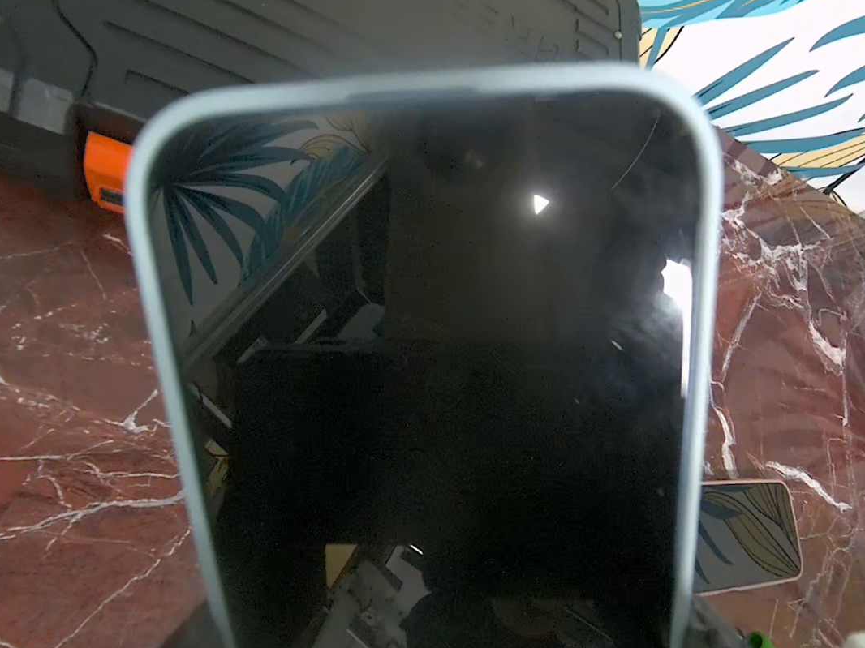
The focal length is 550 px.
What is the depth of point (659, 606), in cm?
8.3
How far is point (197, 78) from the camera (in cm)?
23.8
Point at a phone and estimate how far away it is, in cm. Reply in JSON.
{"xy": [349, 313], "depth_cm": 7.6}
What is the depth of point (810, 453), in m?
0.52
